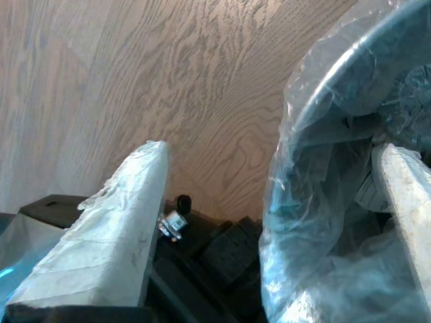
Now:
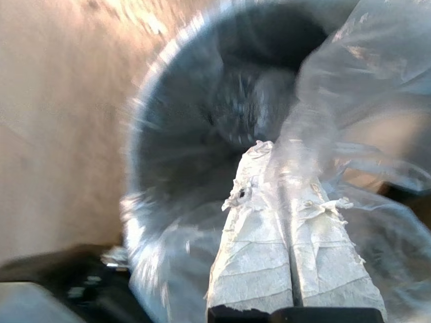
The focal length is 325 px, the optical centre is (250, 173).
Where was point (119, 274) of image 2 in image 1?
[168, 245]
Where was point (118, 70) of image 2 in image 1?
[205, 6]
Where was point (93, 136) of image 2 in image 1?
[159, 77]
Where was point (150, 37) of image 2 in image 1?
out of view
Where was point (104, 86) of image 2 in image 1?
[184, 22]
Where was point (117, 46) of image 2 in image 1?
out of view
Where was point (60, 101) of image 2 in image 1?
[131, 29]
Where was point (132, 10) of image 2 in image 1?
out of view
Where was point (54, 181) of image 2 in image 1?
[107, 116]
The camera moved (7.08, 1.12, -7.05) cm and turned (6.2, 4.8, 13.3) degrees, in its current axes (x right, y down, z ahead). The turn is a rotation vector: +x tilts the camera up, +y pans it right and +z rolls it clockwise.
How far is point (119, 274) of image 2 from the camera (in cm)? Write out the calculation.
Match in image 1: (168, 245)
Lens distortion: small
With the camera's turn undone = (168, 245) rotated by (-6.2, -4.8, -13.3) degrees = (160, 306)
Disparity in x = 160 - 119 = 41 px
Pixels from centre = 160 - 250 = -90 px
Depth = (focal length · move right - pixels from centre · move ahead) / disparity = (325 · 7.08 - (-90) · (-7.05)) / 41 = (2301 - 634.5) / 41 = 1666.5 / 41 = 40.6 cm
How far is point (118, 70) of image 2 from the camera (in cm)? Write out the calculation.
Match in image 1: (205, 6)
Lens distortion: small
With the camera's turn undone = (205, 6) rotated by (-6.2, -4.8, -13.3) degrees = (147, 62)
Disparity in x = 147 - 118 = 29 px
Pixels from centre = 147 - 250 = -103 px
Depth = (focal length · move right - pixels from centre · move ahead) / disparity = (325 · 7.08 - (-103) · (-7.05)) / 29 = (2301 - 726.15) / 29 = 1574.85 / 29 = 54.3 cm
